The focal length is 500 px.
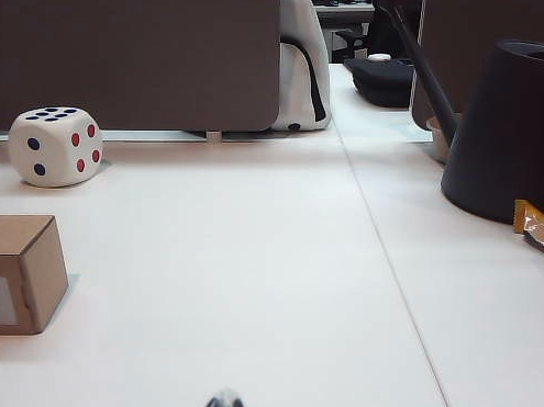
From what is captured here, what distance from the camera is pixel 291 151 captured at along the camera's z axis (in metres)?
0.736

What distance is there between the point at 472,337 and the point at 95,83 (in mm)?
608

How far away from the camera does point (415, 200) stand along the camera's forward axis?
1.904ft

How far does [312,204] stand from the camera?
0.568m

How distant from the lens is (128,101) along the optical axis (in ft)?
2.437

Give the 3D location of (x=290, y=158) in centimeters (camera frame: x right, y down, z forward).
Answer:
(2.7, -6.4, 71.1)

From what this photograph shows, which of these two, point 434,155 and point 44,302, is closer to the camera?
point 44,302

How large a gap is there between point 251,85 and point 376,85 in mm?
335

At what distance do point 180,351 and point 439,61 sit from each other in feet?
1.779

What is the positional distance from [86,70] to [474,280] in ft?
1.924

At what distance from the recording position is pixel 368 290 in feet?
1.364

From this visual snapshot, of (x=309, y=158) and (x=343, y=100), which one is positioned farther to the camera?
(x=343, y=100)

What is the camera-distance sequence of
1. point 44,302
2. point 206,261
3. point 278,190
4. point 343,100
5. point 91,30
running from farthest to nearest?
point 343,100 → point 91,30 → point 278,190 → point 206,261 → point 44,302

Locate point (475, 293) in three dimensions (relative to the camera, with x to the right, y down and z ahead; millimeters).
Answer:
(167, 74, 412)

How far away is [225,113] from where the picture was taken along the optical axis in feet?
2.469

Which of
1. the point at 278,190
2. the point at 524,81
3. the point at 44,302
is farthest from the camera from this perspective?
the point at 278,190

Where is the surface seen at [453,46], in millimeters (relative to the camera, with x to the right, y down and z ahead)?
(246, -214, 683)

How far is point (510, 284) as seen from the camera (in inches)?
16.67

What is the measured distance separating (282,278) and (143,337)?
0.128 meters

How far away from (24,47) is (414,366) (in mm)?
663

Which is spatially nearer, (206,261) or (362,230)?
(206,261)

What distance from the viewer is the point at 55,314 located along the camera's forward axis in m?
0.387

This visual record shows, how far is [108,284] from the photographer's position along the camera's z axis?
0.425 m
